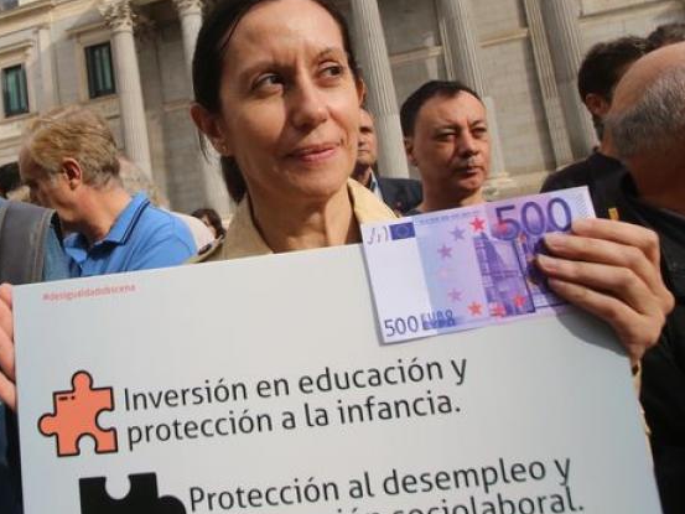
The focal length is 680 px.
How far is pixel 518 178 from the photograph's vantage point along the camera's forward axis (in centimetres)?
2285

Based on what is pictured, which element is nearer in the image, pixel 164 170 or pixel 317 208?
pixel 317 208

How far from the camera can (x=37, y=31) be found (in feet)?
90.0

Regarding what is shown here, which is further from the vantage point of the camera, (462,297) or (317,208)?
(317,208)

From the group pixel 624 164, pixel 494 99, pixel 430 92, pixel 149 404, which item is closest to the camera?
pixel 149 404

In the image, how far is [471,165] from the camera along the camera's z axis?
13.5 feet

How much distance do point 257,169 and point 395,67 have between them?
960 inches

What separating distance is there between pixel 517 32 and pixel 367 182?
21.1m

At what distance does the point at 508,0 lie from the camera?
2449 centimetres

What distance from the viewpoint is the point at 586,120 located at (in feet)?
70.0

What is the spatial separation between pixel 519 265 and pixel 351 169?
56cm

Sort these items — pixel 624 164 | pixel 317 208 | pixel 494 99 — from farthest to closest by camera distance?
pixel 494 99, pixel 624 164, pixel 317 208

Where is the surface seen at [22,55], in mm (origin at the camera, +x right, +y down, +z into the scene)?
(-14235, -8981, 27668)

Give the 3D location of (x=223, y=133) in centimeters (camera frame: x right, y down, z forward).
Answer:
(-36, -37, 199)

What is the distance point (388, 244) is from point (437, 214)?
110 millimetres

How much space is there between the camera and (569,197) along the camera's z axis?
1427mm

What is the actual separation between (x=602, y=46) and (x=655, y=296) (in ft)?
12.6

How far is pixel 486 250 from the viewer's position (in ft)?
4.65

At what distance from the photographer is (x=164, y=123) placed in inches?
1037

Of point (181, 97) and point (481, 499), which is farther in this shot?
point (181, 97)

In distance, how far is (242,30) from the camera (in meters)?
1.81

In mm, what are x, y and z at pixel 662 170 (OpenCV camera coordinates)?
(927, -276, 2267)

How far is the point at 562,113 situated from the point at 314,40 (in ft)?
72.4
